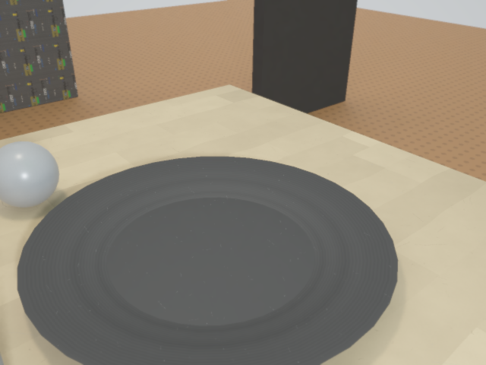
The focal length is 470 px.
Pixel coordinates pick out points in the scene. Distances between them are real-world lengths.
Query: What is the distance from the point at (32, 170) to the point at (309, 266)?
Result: 234 mm.
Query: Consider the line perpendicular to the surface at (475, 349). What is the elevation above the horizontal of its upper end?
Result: 90 deg.
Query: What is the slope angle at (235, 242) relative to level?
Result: 0 deg.
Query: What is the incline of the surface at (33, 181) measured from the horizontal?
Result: 79 deg.
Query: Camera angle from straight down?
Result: 61 deg.
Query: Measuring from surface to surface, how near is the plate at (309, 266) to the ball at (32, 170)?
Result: 19 mm.
